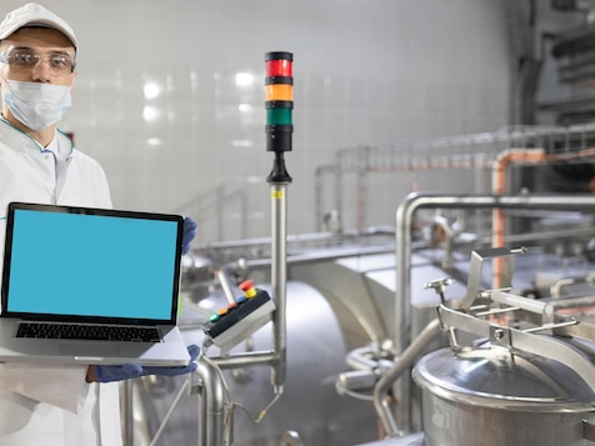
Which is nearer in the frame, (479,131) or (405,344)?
(405,344)

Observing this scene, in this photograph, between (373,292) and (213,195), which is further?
(213,195)

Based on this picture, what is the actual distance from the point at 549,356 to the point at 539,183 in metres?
3.69

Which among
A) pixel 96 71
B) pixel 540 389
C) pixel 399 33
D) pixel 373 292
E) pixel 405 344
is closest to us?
pixel 540 389

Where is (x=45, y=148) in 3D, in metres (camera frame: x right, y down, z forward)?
(-0.45, -0.13, 1.18)

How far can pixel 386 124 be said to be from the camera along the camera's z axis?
3983 millimetres

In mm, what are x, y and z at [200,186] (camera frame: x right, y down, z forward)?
(-492, -184, 3410)

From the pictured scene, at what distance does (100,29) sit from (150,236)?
2337 millimetres

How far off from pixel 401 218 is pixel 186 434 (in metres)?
0.88

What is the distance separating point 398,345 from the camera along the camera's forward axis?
2.01 m

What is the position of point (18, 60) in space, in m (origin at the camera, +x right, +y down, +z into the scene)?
(-0.47, -0.27, 1.11)

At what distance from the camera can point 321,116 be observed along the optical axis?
12.4 feet

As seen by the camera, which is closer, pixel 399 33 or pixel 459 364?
pixel 459 364

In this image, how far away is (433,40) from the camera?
13.6ft

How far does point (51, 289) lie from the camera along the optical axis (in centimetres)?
100

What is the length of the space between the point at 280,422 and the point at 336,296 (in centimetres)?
59

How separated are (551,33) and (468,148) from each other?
101 cm

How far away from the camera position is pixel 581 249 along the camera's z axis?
320 centimetres

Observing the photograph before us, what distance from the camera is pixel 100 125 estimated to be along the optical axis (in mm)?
3128

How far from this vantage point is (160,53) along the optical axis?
325 cm

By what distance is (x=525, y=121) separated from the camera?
4.44 m

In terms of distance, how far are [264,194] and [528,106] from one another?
6.50ft

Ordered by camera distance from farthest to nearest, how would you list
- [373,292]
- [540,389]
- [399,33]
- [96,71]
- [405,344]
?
[399,33]
[96,71]
[373,292]
[405,344]
[540,389]
